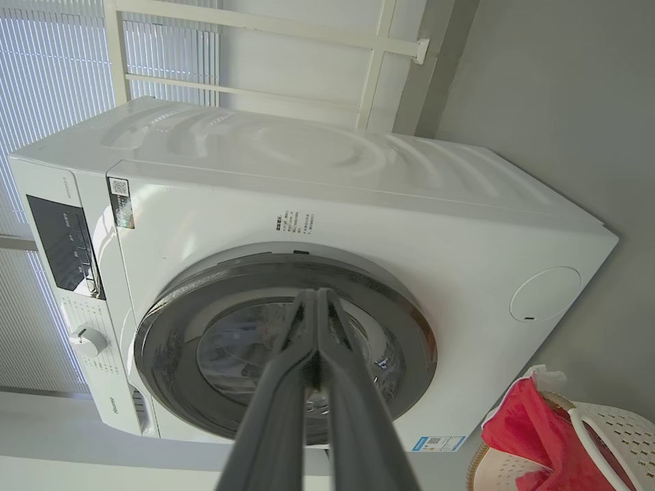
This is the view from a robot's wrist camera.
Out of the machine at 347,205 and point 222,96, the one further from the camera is point 222,96.
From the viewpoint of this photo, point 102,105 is 102.5 centimetres away.
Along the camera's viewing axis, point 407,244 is 43.3 centimetres out.
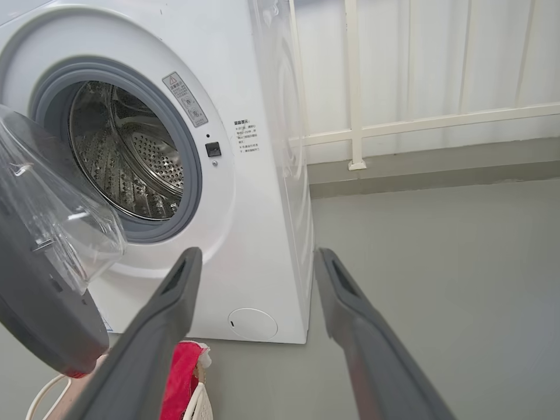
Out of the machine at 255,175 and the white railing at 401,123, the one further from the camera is the white railing.
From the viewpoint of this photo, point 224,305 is 55.3 centimetres away.
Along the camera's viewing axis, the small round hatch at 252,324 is 56.6 centimetres out.
